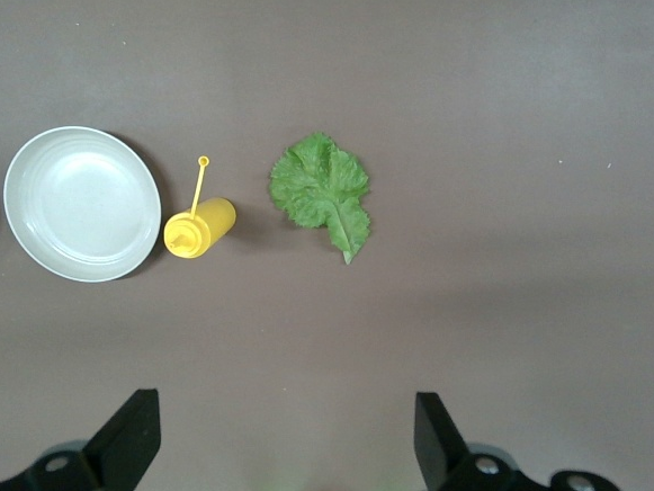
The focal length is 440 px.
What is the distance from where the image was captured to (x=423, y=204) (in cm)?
57.8

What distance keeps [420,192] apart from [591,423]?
44.7 centimetres

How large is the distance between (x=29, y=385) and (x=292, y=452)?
40.0cm

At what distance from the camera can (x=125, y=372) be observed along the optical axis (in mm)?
626

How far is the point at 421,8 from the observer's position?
1.716ft

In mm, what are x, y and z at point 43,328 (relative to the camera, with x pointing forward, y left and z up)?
(608, 403, -118)

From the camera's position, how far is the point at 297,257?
1.942 feet

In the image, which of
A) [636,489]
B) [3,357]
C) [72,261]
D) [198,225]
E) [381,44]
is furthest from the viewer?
[636,489]

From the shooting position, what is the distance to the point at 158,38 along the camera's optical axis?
0.52 m

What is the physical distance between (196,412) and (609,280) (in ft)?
2.04

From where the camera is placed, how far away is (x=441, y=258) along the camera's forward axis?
596 mm

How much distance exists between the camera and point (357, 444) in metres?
0.66

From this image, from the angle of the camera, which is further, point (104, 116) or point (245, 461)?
point (245, 461)

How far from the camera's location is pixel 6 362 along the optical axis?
61.9 centimetres

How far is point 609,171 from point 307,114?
1.319 feet

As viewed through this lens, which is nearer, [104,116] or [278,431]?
[104,116]

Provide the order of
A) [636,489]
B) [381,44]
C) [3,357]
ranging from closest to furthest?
[381,44], [3,357], [636,489]

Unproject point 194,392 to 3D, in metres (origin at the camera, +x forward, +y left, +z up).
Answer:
(0.635, 0.195, -0.216)

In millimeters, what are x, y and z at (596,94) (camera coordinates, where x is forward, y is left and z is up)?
(550, -340, 191)

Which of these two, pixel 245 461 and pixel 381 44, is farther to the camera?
pixel 245 461

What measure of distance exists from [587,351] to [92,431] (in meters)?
0.74

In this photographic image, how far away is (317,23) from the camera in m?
0.52

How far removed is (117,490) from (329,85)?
1.655ft
